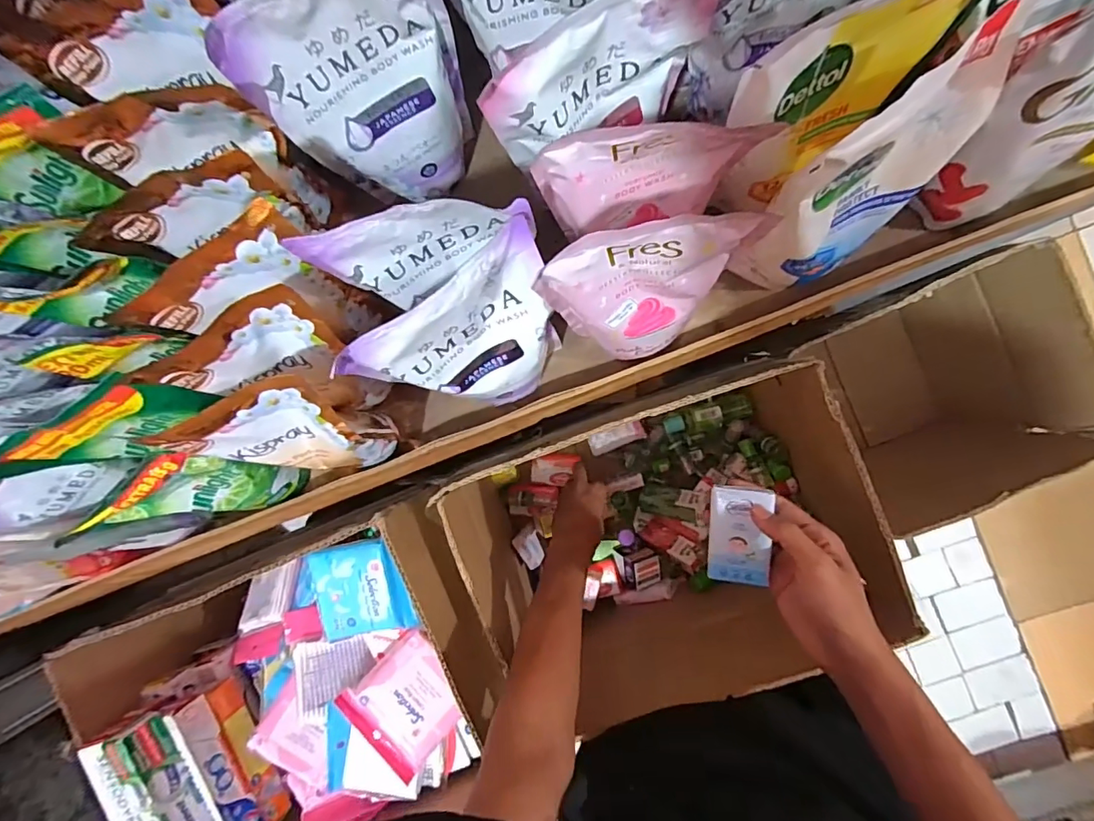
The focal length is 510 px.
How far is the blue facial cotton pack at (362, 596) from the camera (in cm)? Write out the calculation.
Edges: (351, 542), (376, 631)
True size ≈ 9.2 cm
Size in pixels = √((376 - 351)² + (631 - 542)²) = 92 px
Depth = focal length × true size / size in pixels = 510 × 9.2 / 92 = 51.0 cm
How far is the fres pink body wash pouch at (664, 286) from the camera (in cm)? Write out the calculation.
Edges: (724, 214), (616, 360)
True size ≈ 12.0 cm
Size in pixels = √((724 - 616)² + (360 - 214)²) = 182 px
Depth = focal length × true size / size in pixels = 510 × 12.0 / 182 = 33.6 cm
